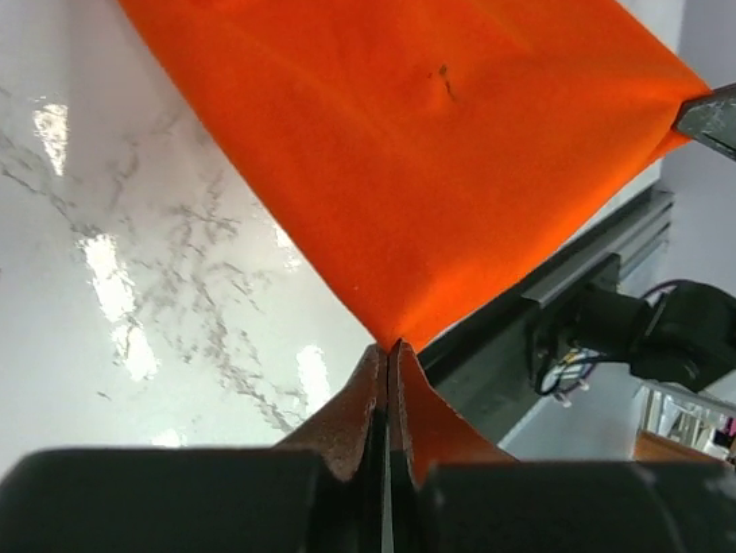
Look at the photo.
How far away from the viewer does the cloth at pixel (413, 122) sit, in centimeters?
18.7 cm
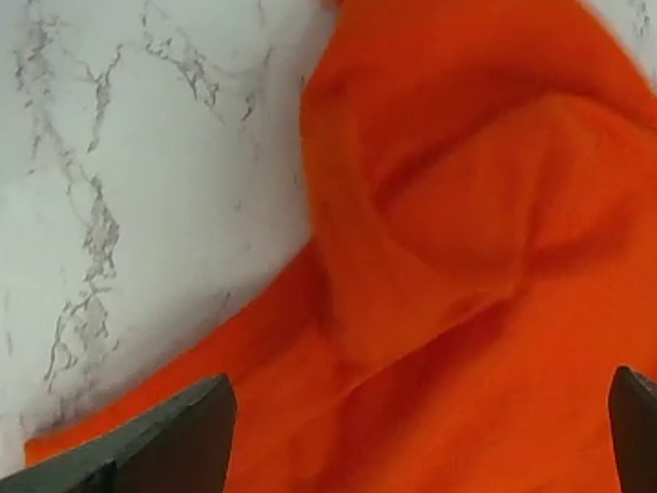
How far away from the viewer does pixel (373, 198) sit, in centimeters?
27.2 cm
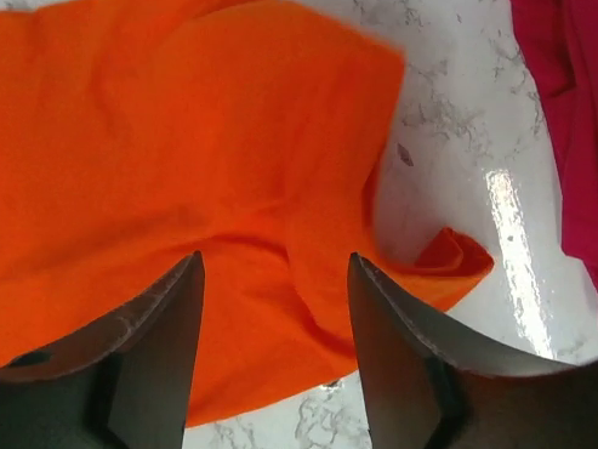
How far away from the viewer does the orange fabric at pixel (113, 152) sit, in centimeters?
30.6 cm
